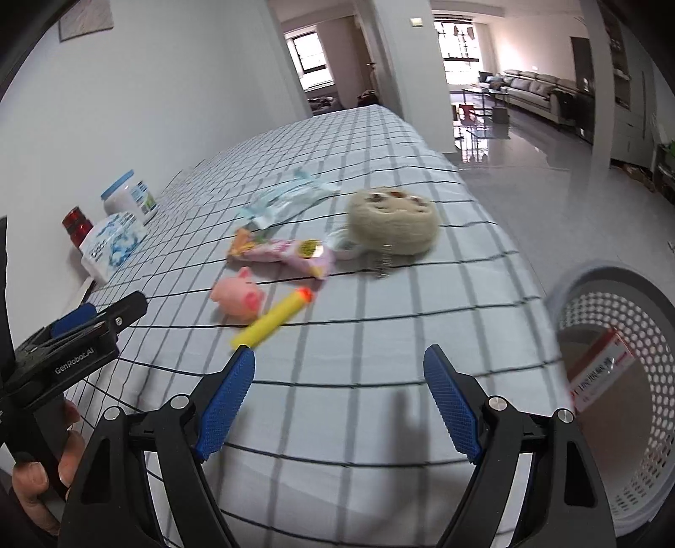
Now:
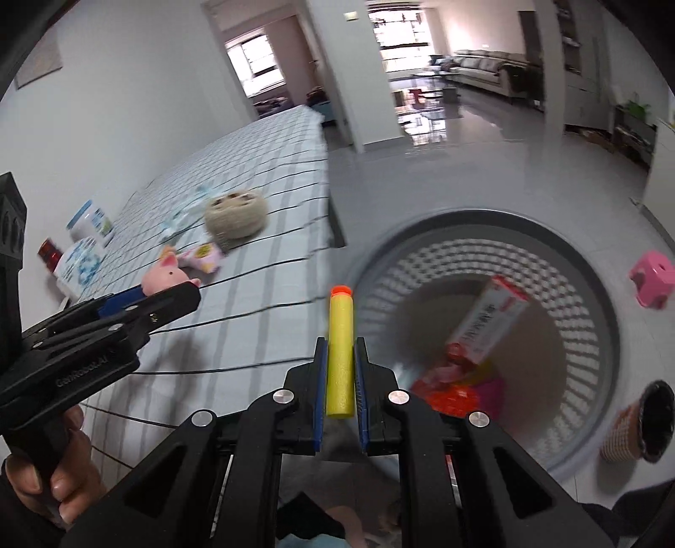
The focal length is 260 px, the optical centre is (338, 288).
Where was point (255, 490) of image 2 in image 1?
on the gripper
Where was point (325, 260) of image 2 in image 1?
[545, 312]
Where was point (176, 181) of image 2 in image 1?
[238, 163]
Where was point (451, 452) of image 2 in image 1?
on the gripper
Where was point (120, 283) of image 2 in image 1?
[173, 279]
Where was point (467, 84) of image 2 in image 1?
[516, 106]
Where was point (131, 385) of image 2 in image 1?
[224, 464]
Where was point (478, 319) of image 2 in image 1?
[595, 370]
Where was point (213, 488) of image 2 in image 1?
on the gripper
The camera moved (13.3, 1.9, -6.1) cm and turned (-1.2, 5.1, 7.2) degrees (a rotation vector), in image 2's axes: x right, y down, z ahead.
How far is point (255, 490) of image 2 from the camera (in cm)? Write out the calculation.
In image 1: it moves with the camera, so can't triangulate
Depth ≈ 4.2 cm
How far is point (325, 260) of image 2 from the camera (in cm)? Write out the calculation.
In image 1: (545, 312)
Lens distortion: too large to triangulate
Depth ≈ 20.2 cm
